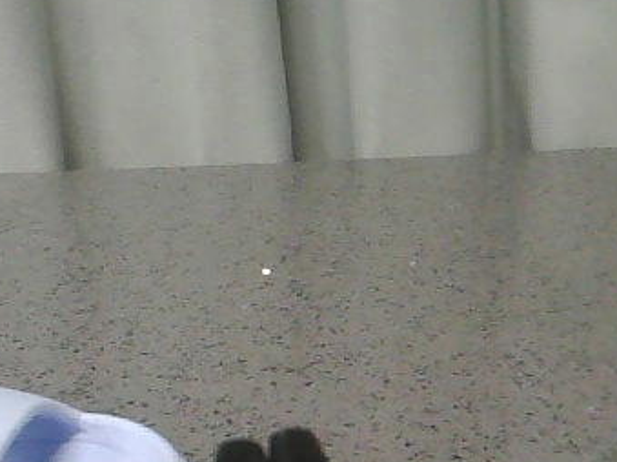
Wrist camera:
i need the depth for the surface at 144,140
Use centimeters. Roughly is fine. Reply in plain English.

From the viewpoint of this photo, the surface at 144,140 is 66 cm away.

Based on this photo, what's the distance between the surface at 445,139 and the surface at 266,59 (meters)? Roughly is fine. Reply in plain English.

Taking depth into account, the surface at 445,139 and the surface at 266,59 are 0.14 m apart.

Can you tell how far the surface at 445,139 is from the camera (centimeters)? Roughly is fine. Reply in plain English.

The surface at 445,139 sits 64 cm from the camera.

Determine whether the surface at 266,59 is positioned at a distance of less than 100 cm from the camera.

Yes.

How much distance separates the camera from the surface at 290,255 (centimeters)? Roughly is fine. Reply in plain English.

The surface at 290,255 sits 46 cm from the camera.

